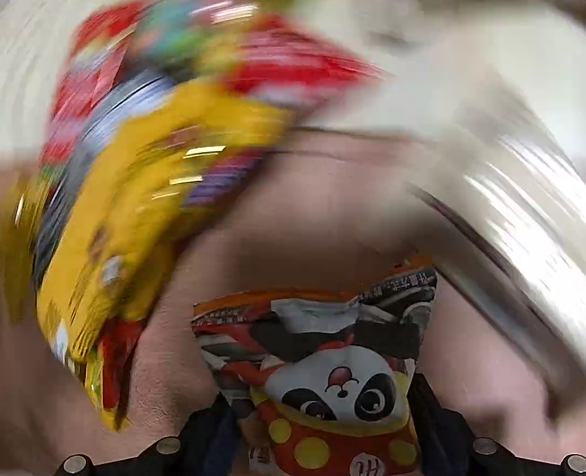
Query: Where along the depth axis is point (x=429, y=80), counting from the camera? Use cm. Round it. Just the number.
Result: 12
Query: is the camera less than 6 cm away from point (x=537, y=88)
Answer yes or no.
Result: no
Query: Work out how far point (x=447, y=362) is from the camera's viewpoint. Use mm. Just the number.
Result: 105
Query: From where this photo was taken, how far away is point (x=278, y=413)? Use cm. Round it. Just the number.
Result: 8
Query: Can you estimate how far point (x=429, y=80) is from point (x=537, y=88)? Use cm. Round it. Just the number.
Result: 5
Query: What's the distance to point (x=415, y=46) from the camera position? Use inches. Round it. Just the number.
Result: 5
